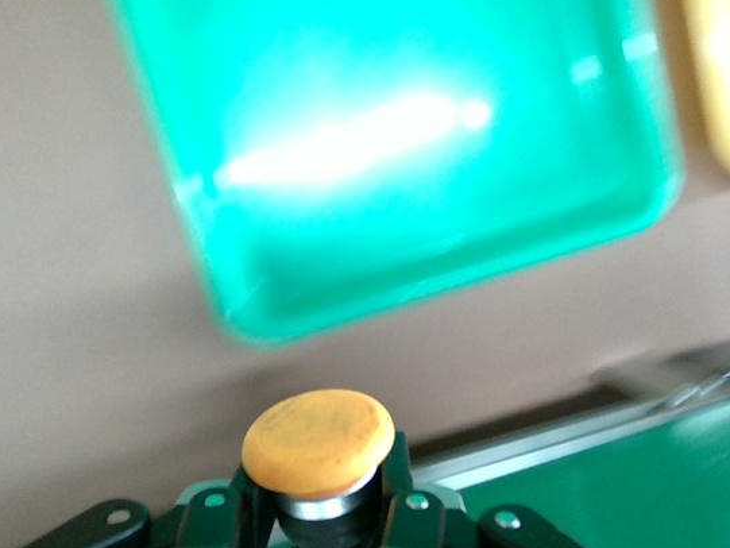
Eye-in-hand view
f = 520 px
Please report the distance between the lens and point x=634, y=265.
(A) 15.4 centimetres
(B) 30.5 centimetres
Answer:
B
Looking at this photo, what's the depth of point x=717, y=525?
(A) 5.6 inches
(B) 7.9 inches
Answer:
B
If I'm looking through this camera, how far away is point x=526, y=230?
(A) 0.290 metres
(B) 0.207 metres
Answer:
A
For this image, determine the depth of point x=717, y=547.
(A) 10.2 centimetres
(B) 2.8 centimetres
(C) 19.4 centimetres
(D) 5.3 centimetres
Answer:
C
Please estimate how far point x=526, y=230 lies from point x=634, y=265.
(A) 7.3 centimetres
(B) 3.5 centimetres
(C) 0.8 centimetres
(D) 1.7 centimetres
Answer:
A
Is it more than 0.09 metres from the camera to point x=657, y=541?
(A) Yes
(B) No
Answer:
A
